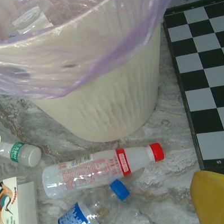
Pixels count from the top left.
To center the blue-labelled bottle at x=80, y=220 on the tool axis, the gripper moves 0.3 centimetres left and 22.2 centimetres down.
To bring the tool in line with the red-capped bottle at x=92, y=170, nudge it right.
The bin at x=98, y=106 lies to the gripper's right.
To grasp the checkerboard at x=222, y=72, the jaws have to slide right.
The remaining forward travel before the fingers are even with the red-capped bottle at x=92, y=170 is 20.2 centimetres.
The blue-labelled bottle at x=80, y=220 lies ahead of the gripper tips, along the gripper axis, by 14.4 centimetres.
